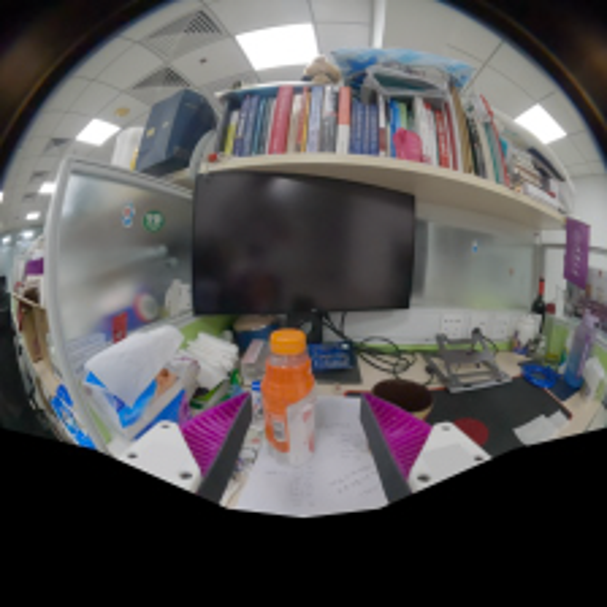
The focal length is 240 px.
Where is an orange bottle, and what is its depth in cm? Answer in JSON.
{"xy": [285, 391], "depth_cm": 22.2}
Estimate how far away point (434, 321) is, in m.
0.605
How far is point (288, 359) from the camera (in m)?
0.223
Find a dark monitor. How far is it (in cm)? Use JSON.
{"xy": [304, 245], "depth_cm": 47.0}
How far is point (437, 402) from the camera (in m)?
0.415
